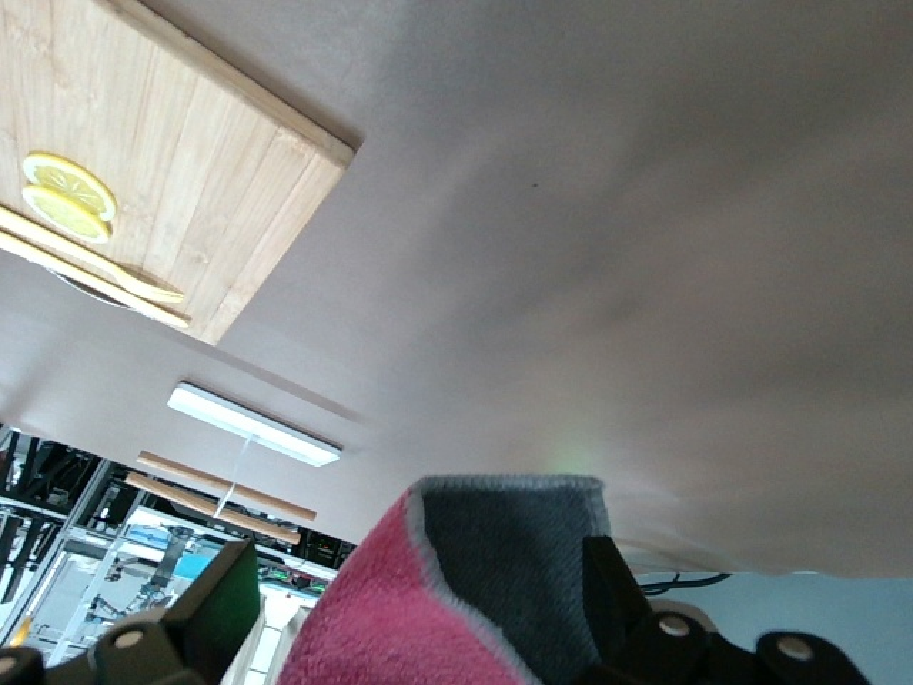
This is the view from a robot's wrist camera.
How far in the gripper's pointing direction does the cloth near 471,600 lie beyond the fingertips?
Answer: approx. 4.8 centimetres
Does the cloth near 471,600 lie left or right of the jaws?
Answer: right
